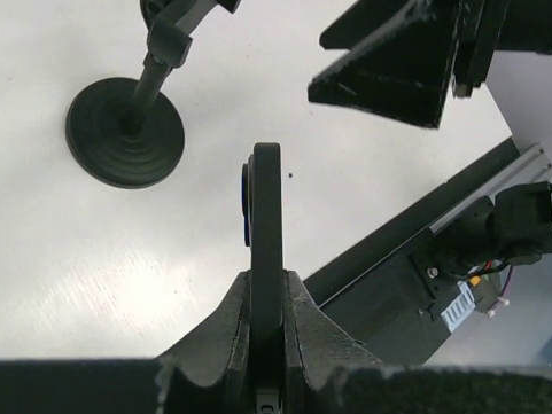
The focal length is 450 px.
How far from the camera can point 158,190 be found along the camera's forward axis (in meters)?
0.444

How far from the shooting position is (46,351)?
0.361m

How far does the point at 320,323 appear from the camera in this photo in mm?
95

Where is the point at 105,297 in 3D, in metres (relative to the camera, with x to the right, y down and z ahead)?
(-0.152, 0.080, 0.394)

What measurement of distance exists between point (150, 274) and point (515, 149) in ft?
2.183

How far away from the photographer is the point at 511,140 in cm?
78.2

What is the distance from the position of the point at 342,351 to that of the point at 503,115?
0.862 m

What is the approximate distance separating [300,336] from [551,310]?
2.478ft

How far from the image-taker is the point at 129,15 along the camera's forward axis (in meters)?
0.479

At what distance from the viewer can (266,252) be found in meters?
0.110

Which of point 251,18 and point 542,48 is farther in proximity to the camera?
point 251,18

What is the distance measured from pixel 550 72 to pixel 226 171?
58.8 centimetres

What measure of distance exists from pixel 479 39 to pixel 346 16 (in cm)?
11.4

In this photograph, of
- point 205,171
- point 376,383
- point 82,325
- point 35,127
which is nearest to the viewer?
point 376,383

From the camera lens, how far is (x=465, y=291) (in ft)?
2.003

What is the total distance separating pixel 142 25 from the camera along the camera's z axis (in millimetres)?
483

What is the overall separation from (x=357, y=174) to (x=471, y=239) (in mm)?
166

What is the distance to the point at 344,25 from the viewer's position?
0.319 meters

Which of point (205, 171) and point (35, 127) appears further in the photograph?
point (205, 171)

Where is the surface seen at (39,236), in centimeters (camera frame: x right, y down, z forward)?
(-20.2, 2.6, 38.2)

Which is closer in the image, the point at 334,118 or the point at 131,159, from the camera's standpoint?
the point at 131,159

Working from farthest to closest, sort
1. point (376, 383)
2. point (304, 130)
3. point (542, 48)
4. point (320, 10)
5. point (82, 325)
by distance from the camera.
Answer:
point (320, 10) → point (304, 130) → point (82, 325) → point (542, 48) → point (376, 383)

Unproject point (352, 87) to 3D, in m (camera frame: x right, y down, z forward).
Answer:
(0.045, -0.069, 0.265)
